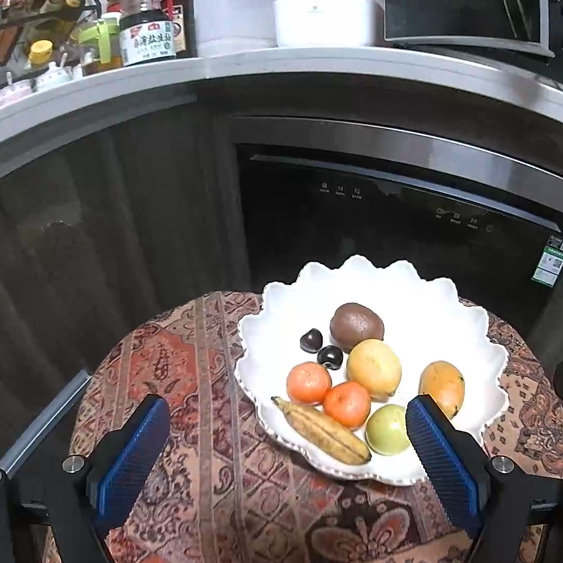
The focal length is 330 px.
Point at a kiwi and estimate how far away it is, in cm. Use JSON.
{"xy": [356, 326], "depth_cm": 35.4}
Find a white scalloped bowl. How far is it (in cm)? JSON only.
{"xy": [476, 330], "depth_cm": 33.1}
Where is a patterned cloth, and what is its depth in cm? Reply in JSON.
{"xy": [207, 478], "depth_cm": 27.6}
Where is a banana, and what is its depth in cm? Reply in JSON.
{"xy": [322, 431], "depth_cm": 27.0}
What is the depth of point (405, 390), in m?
0.337
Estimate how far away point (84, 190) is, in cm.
34.9
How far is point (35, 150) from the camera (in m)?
0.261
